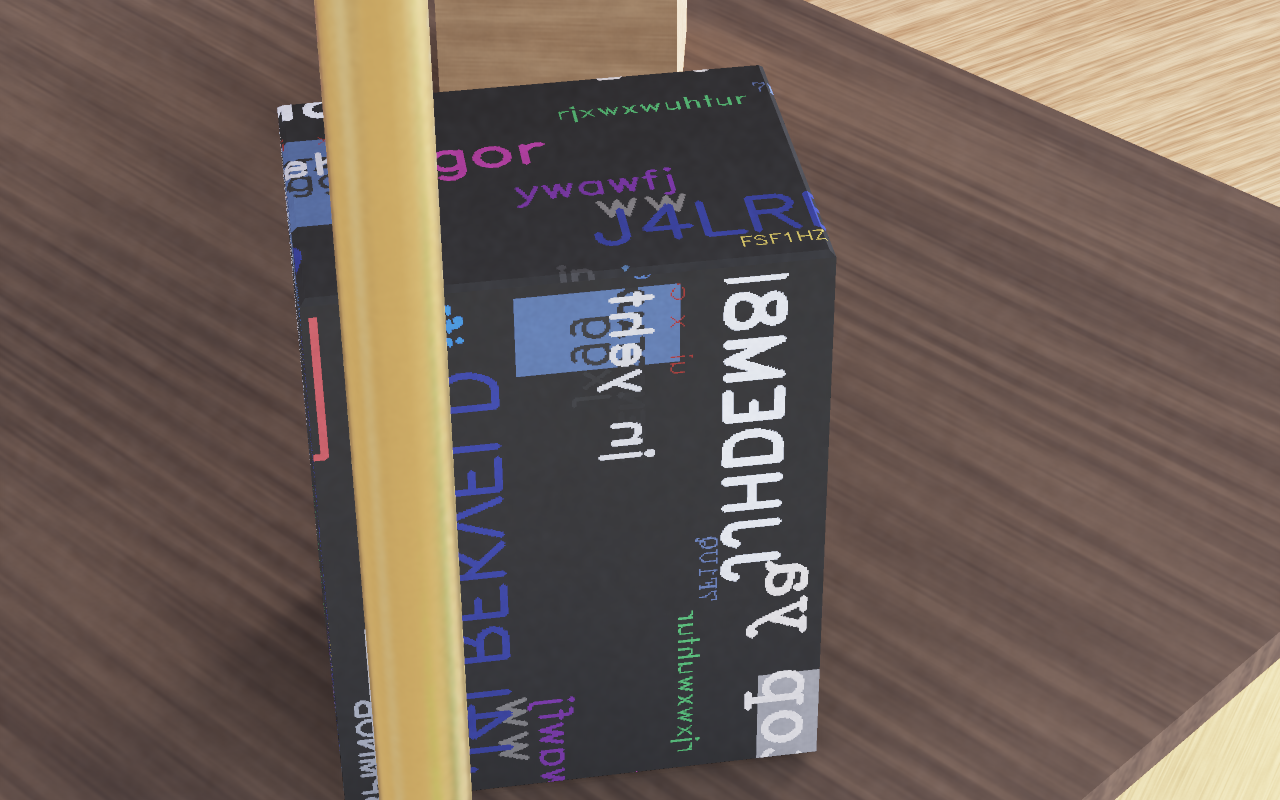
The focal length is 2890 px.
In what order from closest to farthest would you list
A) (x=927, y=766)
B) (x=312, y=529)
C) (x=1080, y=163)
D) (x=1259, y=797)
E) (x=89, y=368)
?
(x=927, y=766)
(x=312, y=529)
(x=89, y=368)
(x=1080, y=163)
(x=1259, y=797)

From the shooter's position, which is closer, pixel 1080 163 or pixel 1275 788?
pixel 1080 163

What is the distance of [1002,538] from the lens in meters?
0.47

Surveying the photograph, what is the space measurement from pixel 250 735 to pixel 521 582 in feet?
0.19

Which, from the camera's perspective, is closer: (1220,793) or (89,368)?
(89,368)

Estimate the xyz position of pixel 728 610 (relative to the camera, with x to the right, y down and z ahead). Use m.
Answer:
(0.012, 0.030, 0.408)

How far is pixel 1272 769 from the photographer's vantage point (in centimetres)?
98.9

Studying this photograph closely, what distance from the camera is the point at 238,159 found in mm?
564

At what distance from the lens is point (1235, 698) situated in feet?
3.34

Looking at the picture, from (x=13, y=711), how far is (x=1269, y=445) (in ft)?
0.69

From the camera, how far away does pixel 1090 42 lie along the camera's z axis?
8.894 ft

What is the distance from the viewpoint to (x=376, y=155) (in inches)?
9.66

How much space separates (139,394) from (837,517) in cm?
12.4

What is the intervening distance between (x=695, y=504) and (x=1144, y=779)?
24.52 inches

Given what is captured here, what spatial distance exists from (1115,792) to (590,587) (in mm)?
88

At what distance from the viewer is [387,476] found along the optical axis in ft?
0.87

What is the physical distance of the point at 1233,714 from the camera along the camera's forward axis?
3.319ft

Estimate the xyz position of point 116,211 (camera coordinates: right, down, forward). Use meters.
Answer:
(-0.099, -0.036, 0.549)

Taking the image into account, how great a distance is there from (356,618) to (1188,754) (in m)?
0.65

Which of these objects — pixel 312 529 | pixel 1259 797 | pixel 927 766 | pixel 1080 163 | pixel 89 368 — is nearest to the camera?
pixel 927 766

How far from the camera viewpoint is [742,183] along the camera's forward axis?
389mm

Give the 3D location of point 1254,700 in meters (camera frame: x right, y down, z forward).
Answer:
(0.216, 0.106, 1.017)

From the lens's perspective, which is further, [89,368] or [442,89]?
[442,89]
